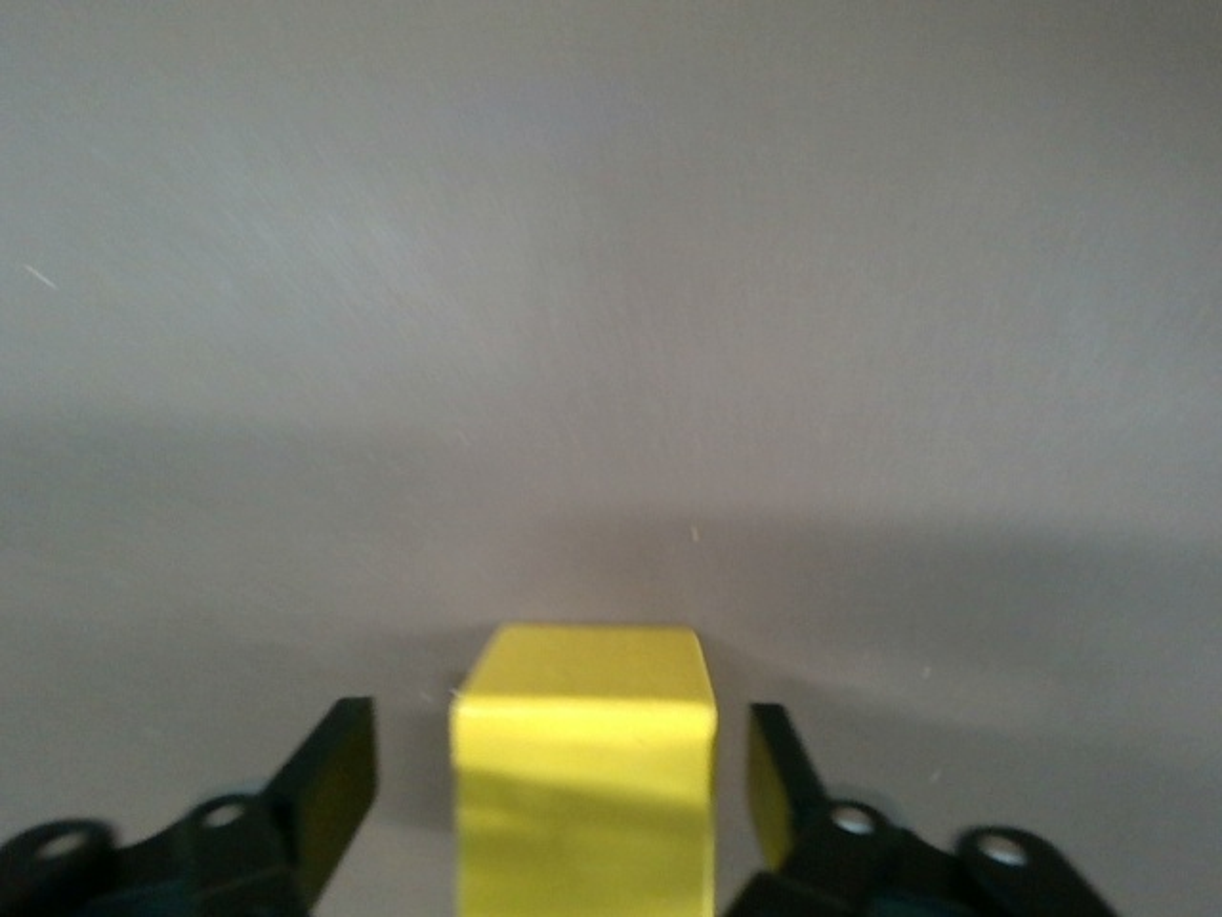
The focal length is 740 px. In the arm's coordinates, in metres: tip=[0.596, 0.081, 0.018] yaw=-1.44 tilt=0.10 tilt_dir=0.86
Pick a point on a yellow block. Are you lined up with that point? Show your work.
Yellow block: at (583, 767)
Going straight down, the gripper lands at: (567, 730)
Gap right in the picture: about 0.006 m
Gap up in the picture: about 0.003 m
Picture right, in the arm's axes = (cos(yaw), sin(yaw)) = (cos(-1.44), sin(-1.44)) = (0.130, -0.991)
Picture up, in the arm's axes = (-sin(yaw), cos(yaw)) = (0.991, 0.130)
Move = gap right * picture right + gap up * picture up = 0.006 * (0.130, -0.991) + 0.003 * (0.991, 0.130) = (0.004, -0.006) m
New position = tip + move = (0.596, 0.081) + (0.004, -0.006) = (0.600, 0.075) m
Distance to move = sqrt(0.004^2 + (-0.006)^2) = 0.007 m
Lined up (within 0.02 m)? 0.007 < 0.02, so yes
